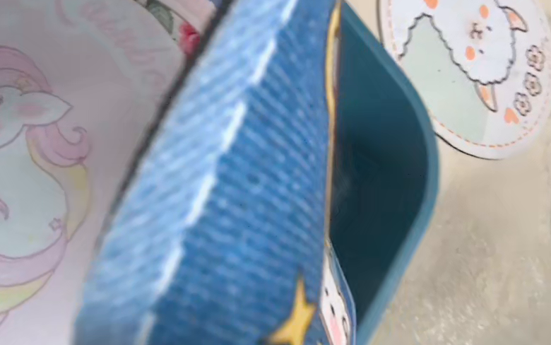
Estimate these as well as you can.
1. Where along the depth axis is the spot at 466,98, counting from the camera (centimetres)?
About 33.5 centimetres.
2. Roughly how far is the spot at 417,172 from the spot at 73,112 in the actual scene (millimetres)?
About 165 millimetres.
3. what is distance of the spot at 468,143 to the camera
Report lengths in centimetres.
About 33.0 centimetres.
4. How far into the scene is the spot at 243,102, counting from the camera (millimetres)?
About 56 millimetres.
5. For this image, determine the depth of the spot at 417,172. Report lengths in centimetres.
About 23.1 centimetres.
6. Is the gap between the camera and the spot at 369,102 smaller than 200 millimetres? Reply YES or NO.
NO.
